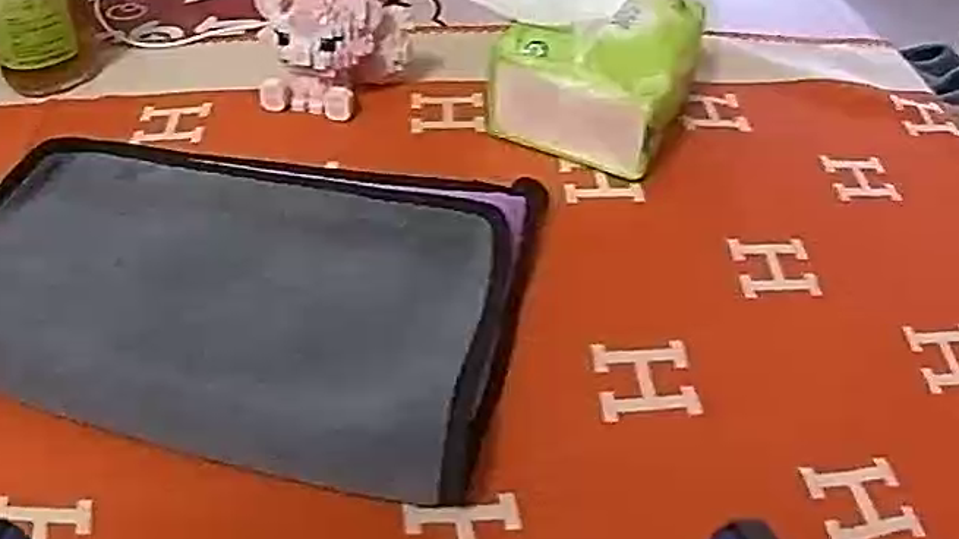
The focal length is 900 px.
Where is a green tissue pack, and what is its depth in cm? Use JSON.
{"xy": [580, 91], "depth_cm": 47.7}
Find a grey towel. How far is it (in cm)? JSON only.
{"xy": [295, 322], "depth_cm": 41.0}
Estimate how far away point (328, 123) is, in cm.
54.8
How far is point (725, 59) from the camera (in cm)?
59.8
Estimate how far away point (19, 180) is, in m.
0.486
